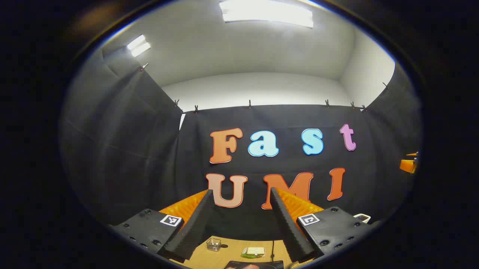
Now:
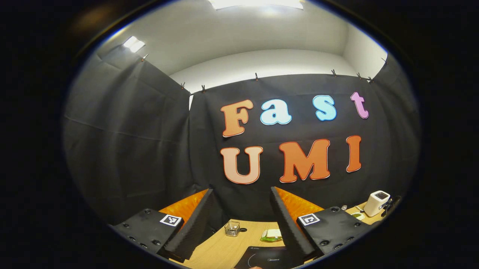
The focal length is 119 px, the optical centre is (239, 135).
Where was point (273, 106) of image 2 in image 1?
[262, 137]
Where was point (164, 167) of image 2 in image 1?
[150, 185]
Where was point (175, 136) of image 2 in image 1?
[163, 155]
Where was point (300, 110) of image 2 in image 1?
[288, 144]
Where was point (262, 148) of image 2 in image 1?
[247, 178]
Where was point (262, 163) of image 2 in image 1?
[245, 191]
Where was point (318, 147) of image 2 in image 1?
[301, 179]
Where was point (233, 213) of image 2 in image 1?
[214, 232]
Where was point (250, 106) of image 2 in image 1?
[240, 135]
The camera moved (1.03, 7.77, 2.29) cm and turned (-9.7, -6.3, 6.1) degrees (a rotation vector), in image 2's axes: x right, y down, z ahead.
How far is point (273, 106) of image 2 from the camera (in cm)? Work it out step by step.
Match in image 1: (262, 137)
Lens distortion: too large to triangulate
Depth ≈ 72.8 cm
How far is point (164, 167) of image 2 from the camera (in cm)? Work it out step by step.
Match in image 1: (150, 185)
Lens distortion: too large to triangulate
Depth ≈ 61.2 cm
